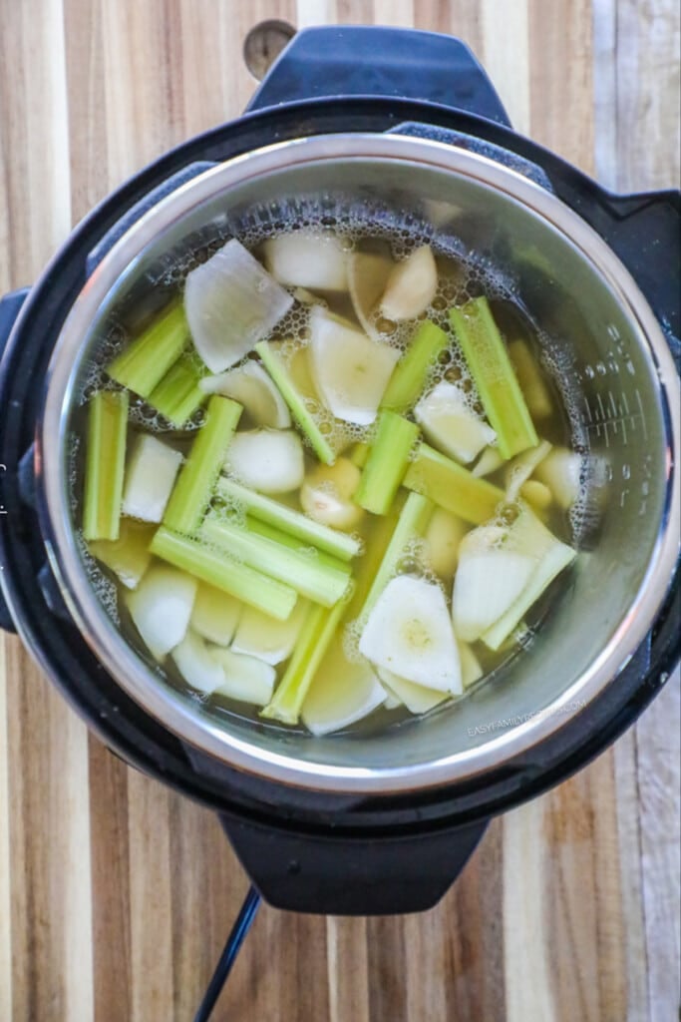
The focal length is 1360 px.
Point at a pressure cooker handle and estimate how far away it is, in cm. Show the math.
Pixel: (351, 867)
Endpoints: (241, 861), (460, 869)
Size in pixels = √((460 - 241)² + (869 - 861)²) = 219 px
Actual size ≈ 8.3 cm
Depth = focal length × actual size / size in pixels = 1360 × 8.3 / 219 = 51.5 cm
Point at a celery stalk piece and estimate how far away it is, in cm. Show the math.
Pixel: (495, 377)
Endpoints: (468, 303), (518, 453)
Size in pixels = √((518 - 468)² + (453 - 303)²) = 158 px
Actual size ≈ 6.6 cm
Depth = focal length × actual size / size in pixels = 1360 × 6.6 / 158 = 56.8 cm
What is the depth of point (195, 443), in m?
0.556
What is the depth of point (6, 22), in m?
0.582
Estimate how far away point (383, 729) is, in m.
0.553
